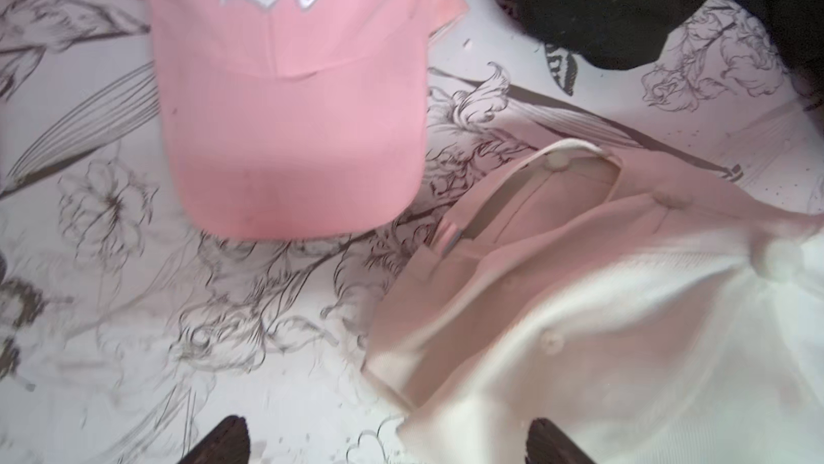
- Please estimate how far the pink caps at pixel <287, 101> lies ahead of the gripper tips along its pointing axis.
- Depth-wise, along the approach, the pink caps at pixel <287, 101> lies in front of the fingers by 4.8 inches.
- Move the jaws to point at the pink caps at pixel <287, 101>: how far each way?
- Relative to where the gripper currently aims, the pink caps at pixel <287, 101> lies 2.0 inches left and 2.7 inches up.
